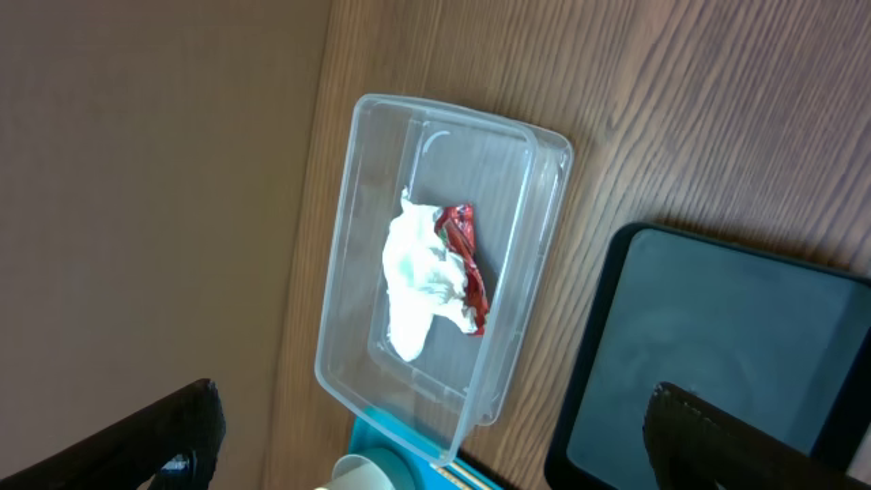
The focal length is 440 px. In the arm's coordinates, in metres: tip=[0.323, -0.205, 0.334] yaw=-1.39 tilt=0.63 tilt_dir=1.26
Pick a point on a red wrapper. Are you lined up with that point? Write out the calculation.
Red wrapper: at (455, 223)
Going straight down, the gripper lands at: (647, 237)
Offset right in the picture ≈ -0.184 m
Offset up in the picture ≈ 0.001 m
Picture right, in the arm's axes = (cos(yaw), sin(yaw)) = (cos(-1.39), sin(-1.39)) = (0.180, -0.984)
Picture up, in the arm's axes = (-sin(yaw), cos(yaw)) = (0.984, 0.180)
Move = offset right * picture right + offset up * picture up = -0.184 * (0.180, -0.984) + 0.001 * (0.984, 0.180) = (-0.032, 0.181) m
Target = tip + move = (0.323, -0.205) + (-0.032, 0.181) = (0.291, -0.024) m
Length of the move = sqrt((-0.032)^2 + 0.181^2) = 0.184 m
Lined up (within 0.02 m)? 0.184 >= 0.02, so no
